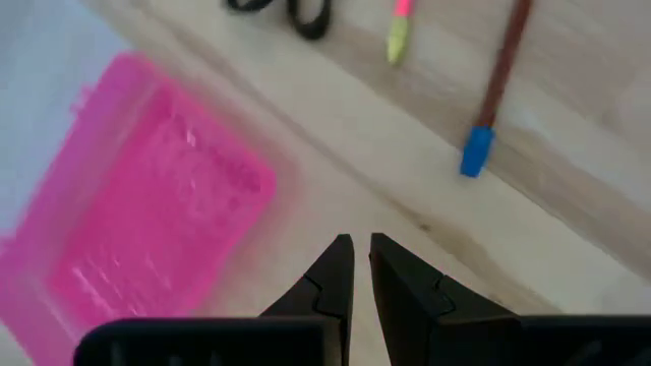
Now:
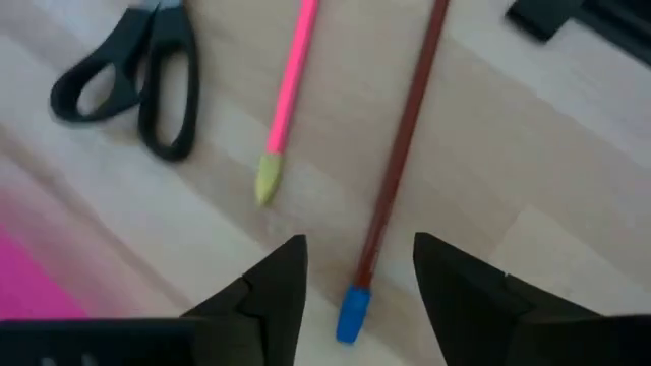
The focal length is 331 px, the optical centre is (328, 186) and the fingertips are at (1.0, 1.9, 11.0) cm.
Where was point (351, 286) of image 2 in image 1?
[474, 129]
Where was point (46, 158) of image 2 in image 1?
[217, 49]
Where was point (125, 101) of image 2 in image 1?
out of view
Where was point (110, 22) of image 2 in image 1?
out of view
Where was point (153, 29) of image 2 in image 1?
out of view
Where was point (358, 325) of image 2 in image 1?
[481, 160]
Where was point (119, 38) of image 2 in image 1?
out of view
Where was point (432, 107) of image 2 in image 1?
out of view
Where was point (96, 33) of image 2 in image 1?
out of view
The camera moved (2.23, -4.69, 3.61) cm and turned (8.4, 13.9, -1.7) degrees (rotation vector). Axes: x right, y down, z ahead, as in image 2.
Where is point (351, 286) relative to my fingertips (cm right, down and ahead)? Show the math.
Match in image 1: (474, 129)
Lens distortion: small
With the camera's turn undone = (474, 129) rotated by (-8.4, -13.9, 1.7) degrees = (385, 183)
Disparity in y = 183 - 286 = -103 px
Pixels from centre = 183 - 186 = -3 px
Depth = (focal length * move down - pixels from centre * move ahead) / disparity = (331 * (-4.69) - (-3) * 3.61) / (-103) = (-1552.39 - (-10.83)) / (-103) = -1541.56 / (-103) = 15.0 cm
Right of the camera = (x - centre x) * depth / focal length = (351 - 328) * 15.0 / 331 = 1.0 cm
Down from the camera = (y - centre y) * depth / focal length = (286 - 186) * 15.0 / 331 = 4.5 cm
From the fingertips = (right, down, depth) - fingertips = (1.0, 4.5, 15.0) - (1.0, 1.9, 11.0) = (0.0, 2.6, 4.0) cm
Between the fingers? no
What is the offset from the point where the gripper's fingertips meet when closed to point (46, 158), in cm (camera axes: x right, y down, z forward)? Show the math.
Match in image 1: (217, 49)
Lens distortion: small
With the camera's turn undone = (217, 49) rotated by (-8.4, -13.9, 1.7) degrees = (130, 86)
Disparity in x = 130 - 46 = 84 px
Pixels from centre = 130 - 328 = -198 px
Depth = (focal length * move right - pixels from centre * move ahead) / disparity = (331 * 2.23 - (-198) * 3.61) / 84 = (738.13 - (-714.78)) / 84 = 1452.91 / 84 = 17.3 cm
Right of the camera ~ -15.0 cm
Down from the camera ~ -1.5 cm
From the fingertips = (right, down, depth) - fingertips = (-15.0, -1.5, 17.3) - (1.0, 1.9, 11.0) = (-16.0, -3.4, 6.3) cm
Between the fingers? no
